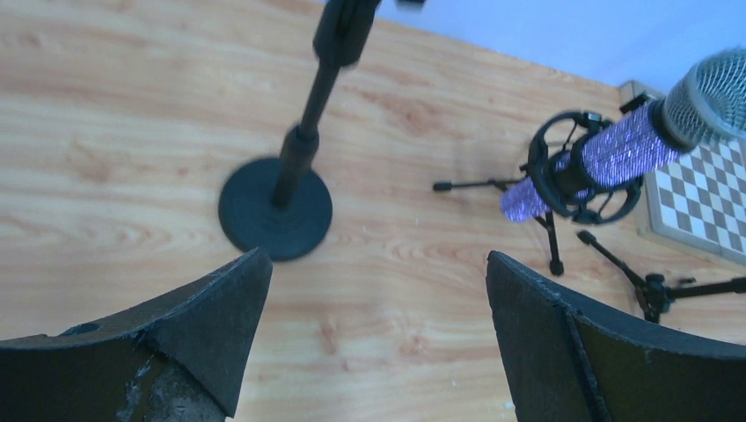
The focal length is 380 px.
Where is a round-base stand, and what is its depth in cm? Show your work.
Location: (286, 230)
Edges: (223, 190), (327, 229)
Size in the image = √((327 - 223)² + (229 - 190)²) = 111 px
Physical size ≈ 10.5 cm
Distance from the camera = focal length × physical size / size in the image = 380 × 10.5 / 111 = 35.9 cm
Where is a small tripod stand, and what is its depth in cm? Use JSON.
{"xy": [656, 296], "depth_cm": 48.5}
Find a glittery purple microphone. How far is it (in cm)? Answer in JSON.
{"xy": [700, 114], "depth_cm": 20.6}
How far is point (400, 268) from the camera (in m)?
0.411
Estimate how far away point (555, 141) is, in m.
0.563
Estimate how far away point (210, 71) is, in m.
0.408
